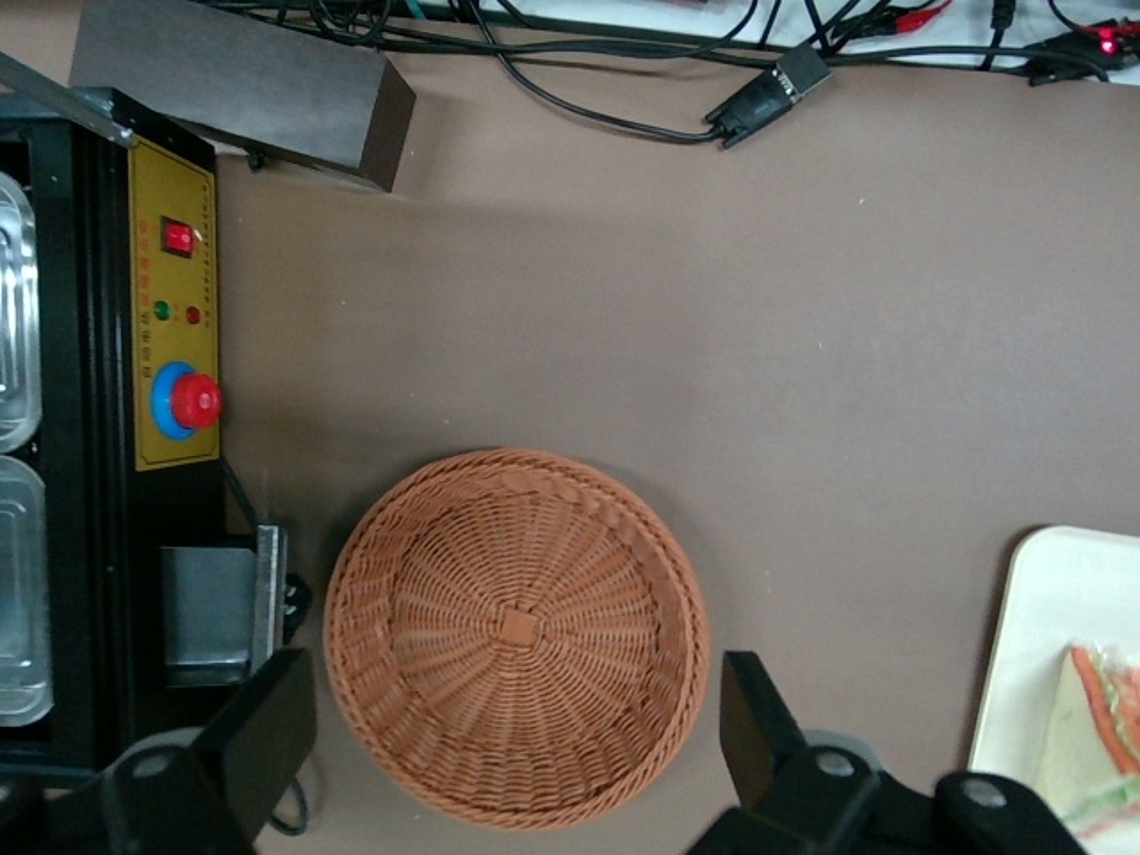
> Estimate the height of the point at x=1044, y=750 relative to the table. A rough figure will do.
about 0 centimeters
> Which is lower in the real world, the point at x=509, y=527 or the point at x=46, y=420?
the point at x=509, y=527
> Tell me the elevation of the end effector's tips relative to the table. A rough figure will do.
about 39 centimeters
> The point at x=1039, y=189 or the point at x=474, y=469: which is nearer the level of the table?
the point at x=1039, y=189
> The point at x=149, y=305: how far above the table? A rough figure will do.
about 10 centimeters
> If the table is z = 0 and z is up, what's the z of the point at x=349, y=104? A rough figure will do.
about 7 centimeters
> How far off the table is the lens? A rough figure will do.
about 55 centimeters
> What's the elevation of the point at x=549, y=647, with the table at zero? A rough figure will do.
about 2 centimeters
